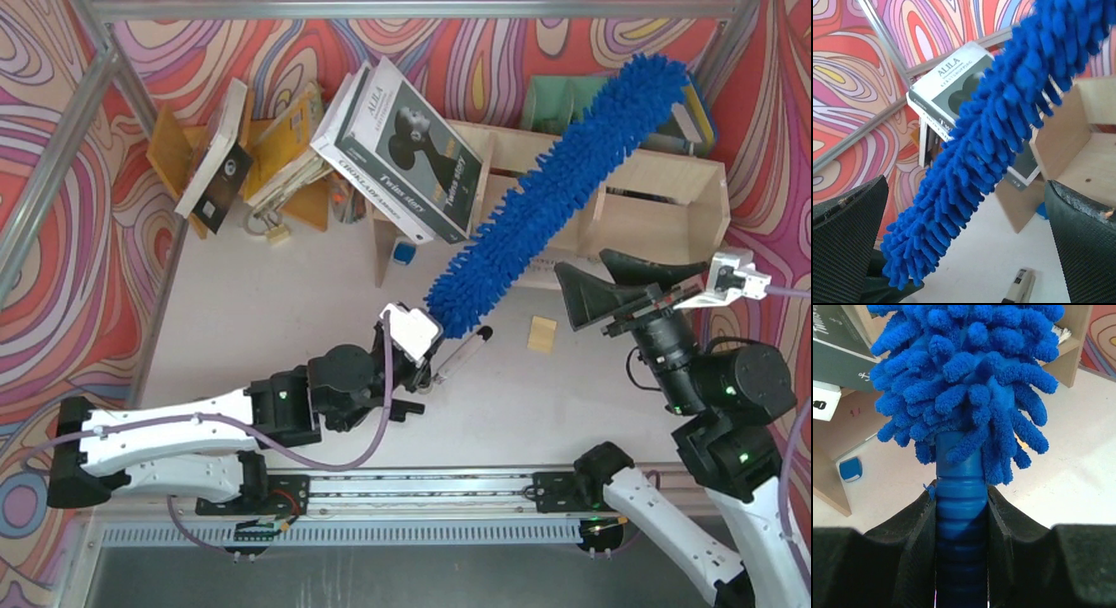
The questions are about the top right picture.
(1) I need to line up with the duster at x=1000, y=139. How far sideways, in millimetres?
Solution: 25 right
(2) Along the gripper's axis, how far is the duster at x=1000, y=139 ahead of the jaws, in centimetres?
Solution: 4.5
